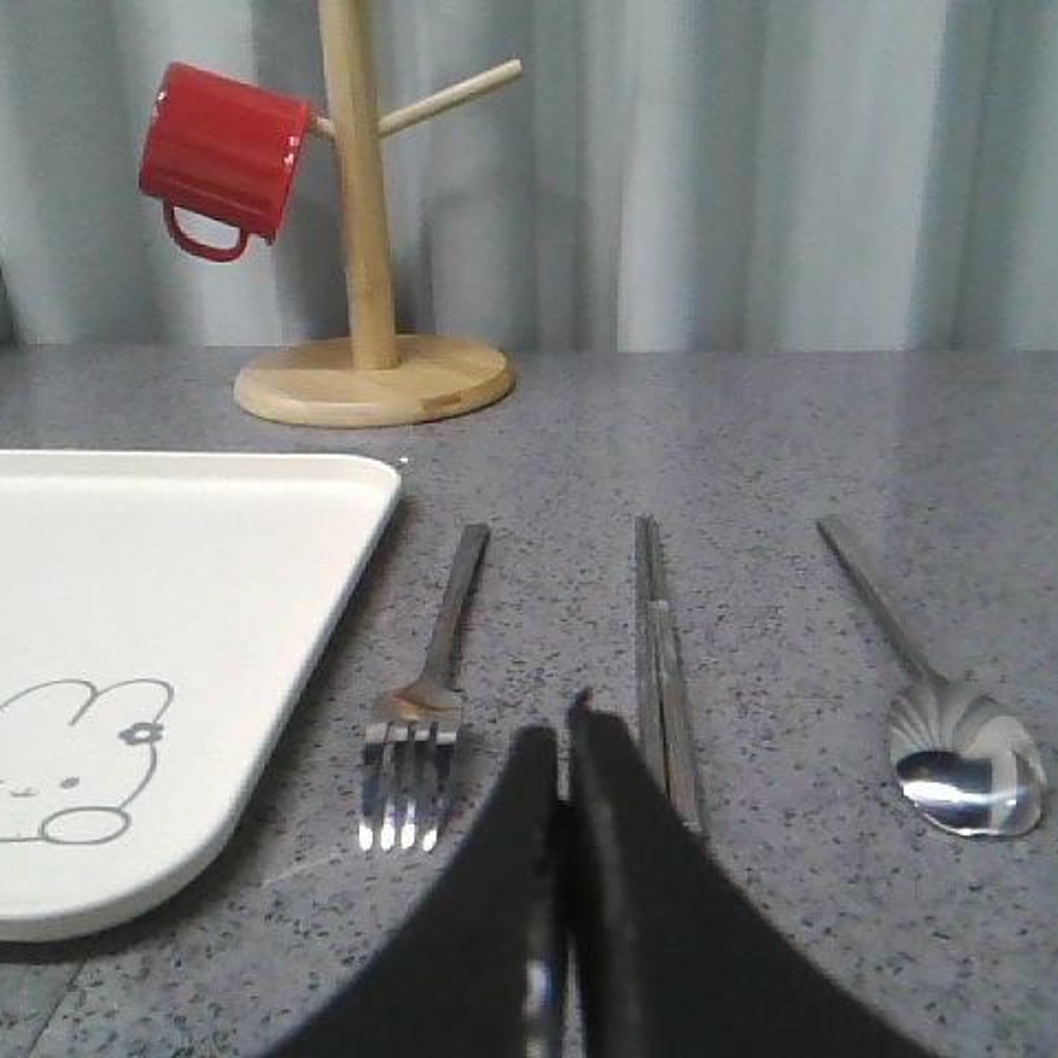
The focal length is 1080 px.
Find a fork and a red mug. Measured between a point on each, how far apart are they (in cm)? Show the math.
Fork: pixel (413, 726), depth: about 27.3 cm
Red mug: pixel (221, 148), depth: about 50.2 cm
Gap in the image plane: about 24.8 cm
Depth gap = 50.2 - 27.3 = 22.9 cm
Distance = sqrt(gap in the image plane^2 + depth gap^2) = sqrt(24.8^2 + 22.9^2) = 33.8 cm
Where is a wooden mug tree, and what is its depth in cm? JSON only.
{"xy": [378, 375], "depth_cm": 57.3}
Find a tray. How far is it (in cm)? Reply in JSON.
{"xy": [89, 629], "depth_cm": 34.8}
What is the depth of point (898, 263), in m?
0.636
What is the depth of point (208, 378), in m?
0.613
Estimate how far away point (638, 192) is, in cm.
63.0
